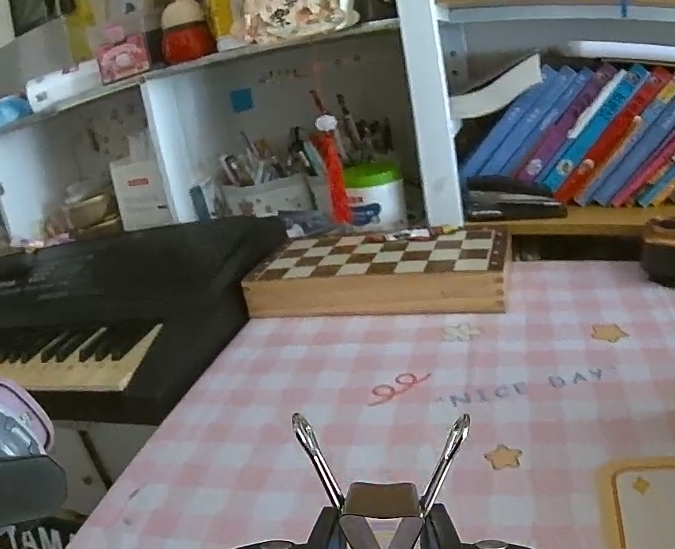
Prompt: The point at <652, 427> or the point at <629, 98>, which one's closer?
(A) the point at <652, 427>
(B) the point at <629, 98>
Response: A

Prompt: I'd like the distance from the camera to the point at <482, 165>.
(A) 1511 mm
(B) 756 mm
Response: B

Prompt: What distance separates the point at <482, 165> from the point at <476, 184>?
(A) 47 mm
(B) 88 mm
Response: A

Prompt: Report the depth value at the point at <601, 353>.
(A) 2185 mm
(B) 790 mm
(C) 1314 mm
(D) 475 mm
Response: D

Prompt: Which is farther from the spot the photo was taken from, the point at <660, 522> or the point at <476, 184>?
(A) the point at <660, 522>
(B) the point at <476, 184>
Response: B

Prompt: Say the depth of the point at <594, 226>.
(A) 323 mm
(B) 676 mm
(C) 1413 mm
Response: B

